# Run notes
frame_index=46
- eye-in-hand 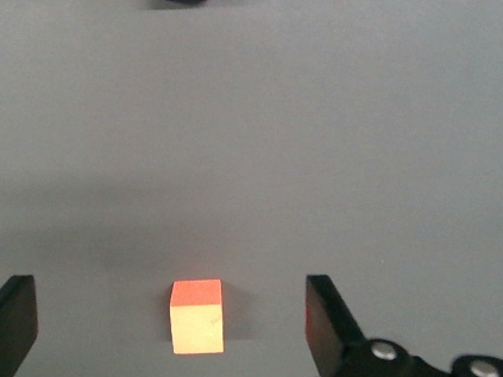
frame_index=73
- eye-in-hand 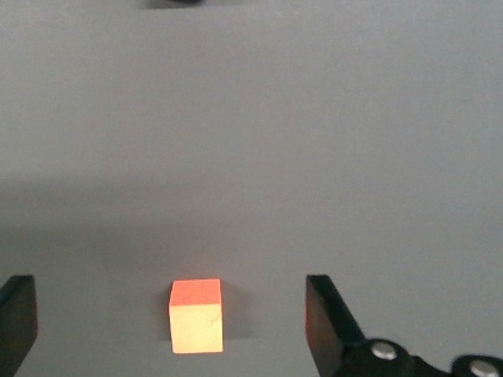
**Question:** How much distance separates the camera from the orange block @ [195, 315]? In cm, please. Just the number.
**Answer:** 54

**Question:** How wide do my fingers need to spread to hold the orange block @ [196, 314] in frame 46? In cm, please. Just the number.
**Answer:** 6

